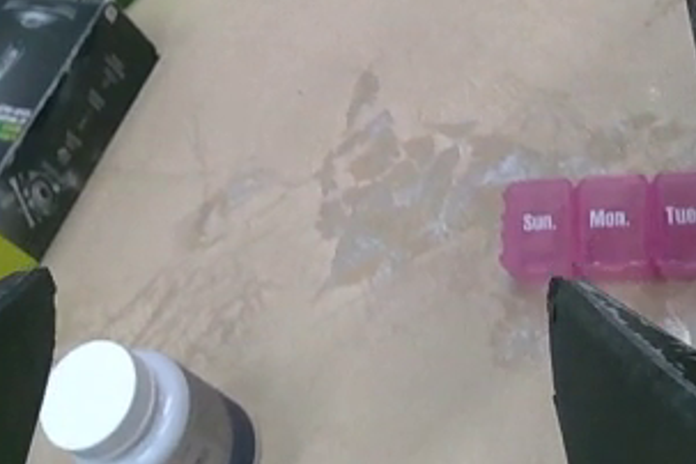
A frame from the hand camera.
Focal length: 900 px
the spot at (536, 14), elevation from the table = 0.0 centimetres
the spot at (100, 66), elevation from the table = 3.5 centimetres
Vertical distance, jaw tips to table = 21.1 centimetres
